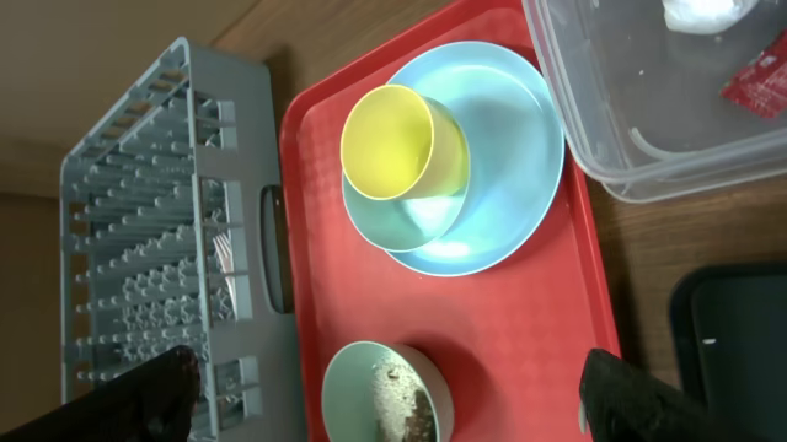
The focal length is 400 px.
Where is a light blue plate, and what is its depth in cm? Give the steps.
Location: (469, 74)
Opposite edges: (476, 42), (476, 271)
Size in the image = 271 − 42 = 229 px
Actual size ≈ 17.5 cm
Depth = focal length × actual size / size in the image = 400 × 17.5 / 229 = 30.6 cm
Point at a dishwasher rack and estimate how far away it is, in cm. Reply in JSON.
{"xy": [174, 281], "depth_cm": 56.1}
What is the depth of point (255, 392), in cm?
39.8
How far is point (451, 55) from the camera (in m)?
0.320
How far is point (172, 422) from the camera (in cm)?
8.4
